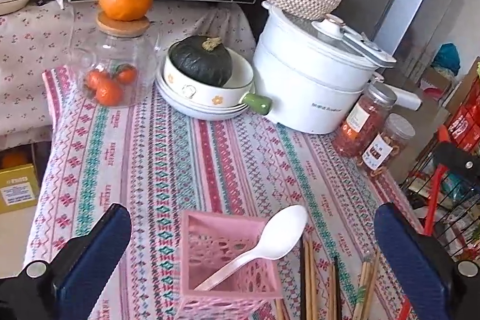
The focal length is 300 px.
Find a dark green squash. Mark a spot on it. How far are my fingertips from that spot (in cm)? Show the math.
Where the fingertips would meet: at (253, 201), depth ≈ 13.1 cm
Dark green squash: at (201, 59), depth ≈ 43.8 cm
Ahead = object depth - fingertip depth = 43.8 - 13.1 = 30.7 cm
Right of the fingertips ≈ -7.9 cm
Down from the fingertips ≈ -13.1 cm
Distance = √(ahead² + right² + down²) = √(30.7² + (-7.9)² + (-13.1)²) = 34.3 cm
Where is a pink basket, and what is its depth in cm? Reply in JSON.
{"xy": [212, 238], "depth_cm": 25.8}
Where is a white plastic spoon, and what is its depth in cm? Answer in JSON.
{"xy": [282, 231], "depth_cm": 21.7}
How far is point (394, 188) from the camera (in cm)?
52.6
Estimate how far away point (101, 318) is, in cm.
20.7
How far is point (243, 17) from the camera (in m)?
0.770
